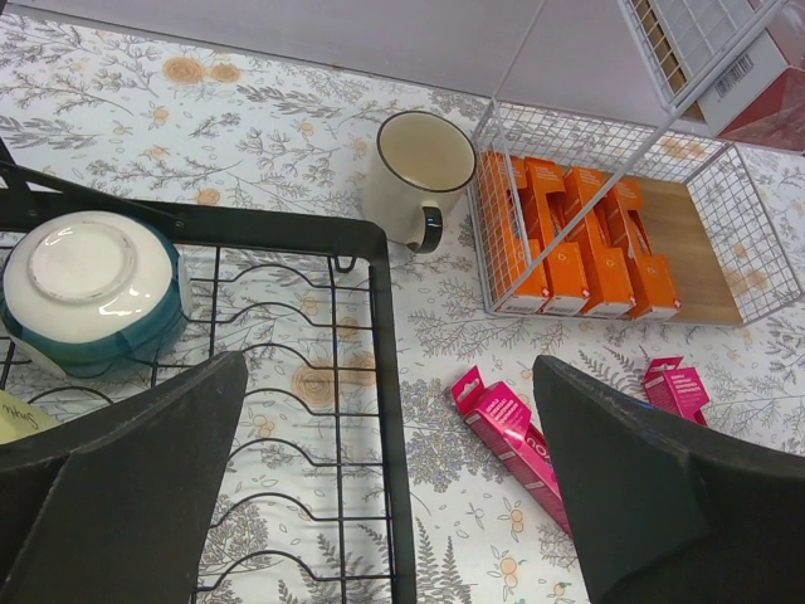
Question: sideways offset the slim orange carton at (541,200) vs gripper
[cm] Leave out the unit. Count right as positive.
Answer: +14.5

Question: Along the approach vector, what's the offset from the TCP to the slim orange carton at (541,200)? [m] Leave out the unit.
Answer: 0.306

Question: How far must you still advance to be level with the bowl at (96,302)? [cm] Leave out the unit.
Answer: 10.4

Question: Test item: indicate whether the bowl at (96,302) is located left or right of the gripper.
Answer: left

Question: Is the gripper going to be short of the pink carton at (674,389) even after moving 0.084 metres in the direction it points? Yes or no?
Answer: yes

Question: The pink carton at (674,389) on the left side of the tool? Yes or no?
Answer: no

